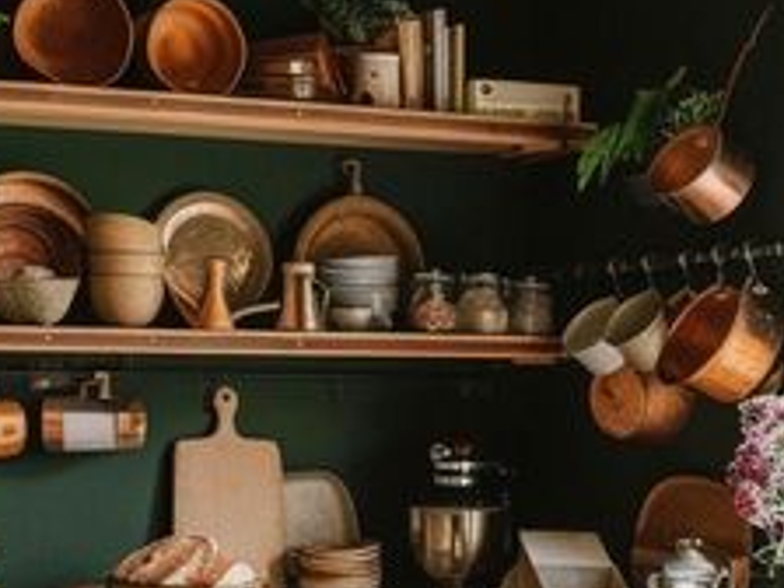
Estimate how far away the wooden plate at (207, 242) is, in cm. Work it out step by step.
Edge pixels: (192, 192), (192, 317)
Physical size ≈ 28.8 cm
Size in pixels = 317 - 192 = 125 px
Focal length ≈ 1920 px
Distance from the camera = focal length * physical size / size in pixels = 1920 * 28.8 / 125 = 442.4 cm
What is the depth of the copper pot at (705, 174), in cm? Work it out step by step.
Edge pixels: (667, 140), (735, 215)
Physical size ≈ 20.9 cm
Size in pixels = sqrt((735 - 667)^2 + (215 - 140)^2) = 101 px
Distance from the camera = focal length * physical size / size in pixels = 1920 * 20.9 / 101 = 397.3 cm
